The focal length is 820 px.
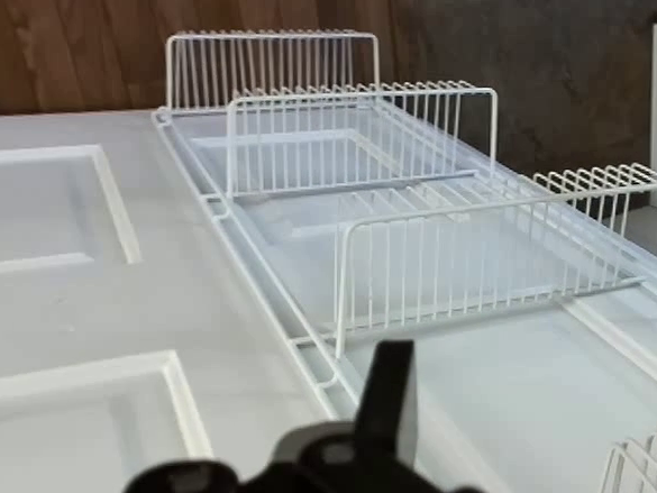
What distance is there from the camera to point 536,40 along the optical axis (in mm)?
1407

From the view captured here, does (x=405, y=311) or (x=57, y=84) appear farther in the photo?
(x=57, y=84)

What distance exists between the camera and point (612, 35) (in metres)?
1.45

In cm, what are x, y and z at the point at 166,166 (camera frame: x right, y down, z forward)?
(-18.0, -9.1, 100.7)

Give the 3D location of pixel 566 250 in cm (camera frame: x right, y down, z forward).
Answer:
(22.4, 0.4, 75.5)

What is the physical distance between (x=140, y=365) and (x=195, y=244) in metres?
0.21

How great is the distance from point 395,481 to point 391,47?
1287 millimetres

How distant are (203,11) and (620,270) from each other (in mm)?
777

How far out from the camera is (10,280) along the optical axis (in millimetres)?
733

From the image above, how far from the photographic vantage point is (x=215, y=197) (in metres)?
0.90

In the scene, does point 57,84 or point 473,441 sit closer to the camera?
point 473,441

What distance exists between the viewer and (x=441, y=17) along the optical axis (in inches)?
52.92

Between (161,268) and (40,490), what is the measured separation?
0.28 m

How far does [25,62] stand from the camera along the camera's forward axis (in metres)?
1.21

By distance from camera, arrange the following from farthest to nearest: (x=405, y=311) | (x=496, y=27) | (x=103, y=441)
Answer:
(x=496, y=27) → (x=405, y=311) → (x=103, y=441)

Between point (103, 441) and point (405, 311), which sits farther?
point (405, 311)

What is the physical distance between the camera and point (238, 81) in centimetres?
126.2

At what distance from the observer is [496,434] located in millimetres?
509

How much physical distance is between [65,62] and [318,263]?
636mm

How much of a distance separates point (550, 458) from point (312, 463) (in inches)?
15.98

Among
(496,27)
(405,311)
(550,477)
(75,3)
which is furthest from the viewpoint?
(496,27)

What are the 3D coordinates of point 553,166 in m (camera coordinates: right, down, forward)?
(0.420, -0.151, 1.506)

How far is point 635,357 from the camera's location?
0.58m
